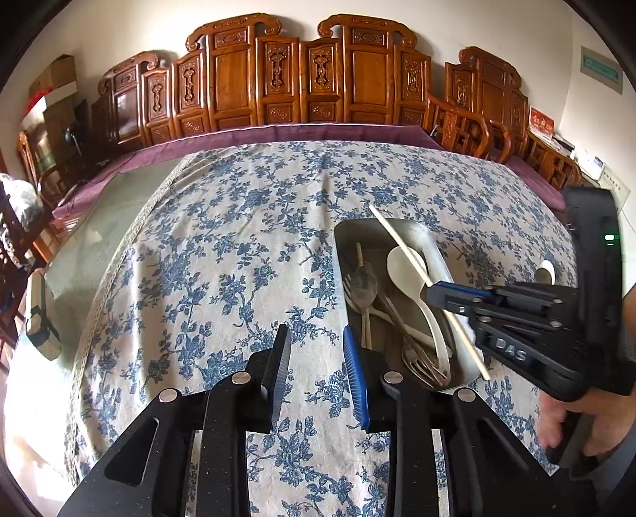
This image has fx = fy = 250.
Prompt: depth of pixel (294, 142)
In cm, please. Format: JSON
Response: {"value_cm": 58.5}

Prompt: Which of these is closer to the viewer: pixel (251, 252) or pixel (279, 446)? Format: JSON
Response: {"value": "pixel (279, 446)"}

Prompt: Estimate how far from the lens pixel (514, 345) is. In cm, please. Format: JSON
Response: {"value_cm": 9.3}

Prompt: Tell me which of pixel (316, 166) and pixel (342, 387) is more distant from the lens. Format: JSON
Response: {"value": "pixel (316, 166)"}

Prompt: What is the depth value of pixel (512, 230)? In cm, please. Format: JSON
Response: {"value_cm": 37.8}

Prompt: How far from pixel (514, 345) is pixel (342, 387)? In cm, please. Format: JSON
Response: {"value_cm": 16.2}

